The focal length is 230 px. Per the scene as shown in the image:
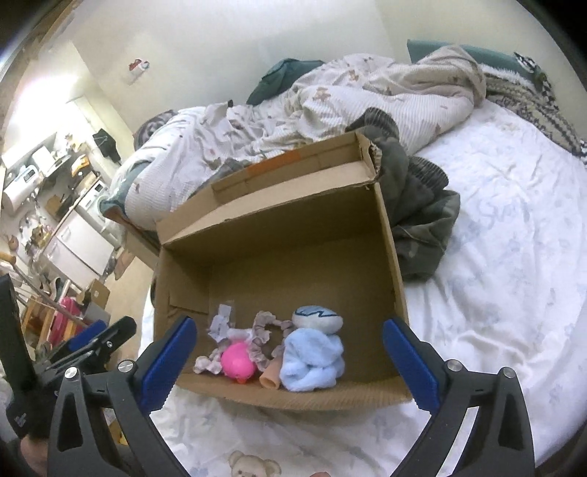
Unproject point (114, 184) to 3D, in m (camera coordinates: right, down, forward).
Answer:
(-0.694, -0.273, 0.649)

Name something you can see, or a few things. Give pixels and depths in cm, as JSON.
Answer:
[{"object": "open cardboard box", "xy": [279, 220], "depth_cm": 24.1}, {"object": "pink rubber duck", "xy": [237, 363], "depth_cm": 23.0}, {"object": "light blue plush", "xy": [312, 356], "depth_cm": 19.9}, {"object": "label", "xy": [222, 323], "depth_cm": 29.8}, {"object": "dark camouflage garment", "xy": [422, 217], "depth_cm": 24.2}]

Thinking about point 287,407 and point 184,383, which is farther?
point 184,383

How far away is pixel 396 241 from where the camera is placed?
251mm

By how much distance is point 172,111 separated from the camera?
3.309 feet

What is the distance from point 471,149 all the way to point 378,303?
0.440m

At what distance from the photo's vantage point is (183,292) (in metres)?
0.299

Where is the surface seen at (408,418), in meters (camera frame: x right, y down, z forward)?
(0.119, 0.167, 0.162)

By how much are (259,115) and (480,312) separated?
1288mm

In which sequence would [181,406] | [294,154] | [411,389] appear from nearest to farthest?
[411,389] → [181,406] → [294,154]

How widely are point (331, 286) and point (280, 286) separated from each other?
70 millimetres

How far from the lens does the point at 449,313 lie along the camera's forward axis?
0.215m

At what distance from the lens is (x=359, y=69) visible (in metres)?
0.644

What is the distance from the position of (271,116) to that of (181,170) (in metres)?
0.730

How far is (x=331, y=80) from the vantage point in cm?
71.5

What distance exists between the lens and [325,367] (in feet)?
0.648

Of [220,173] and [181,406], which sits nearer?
[181,406]

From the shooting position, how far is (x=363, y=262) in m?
0.266
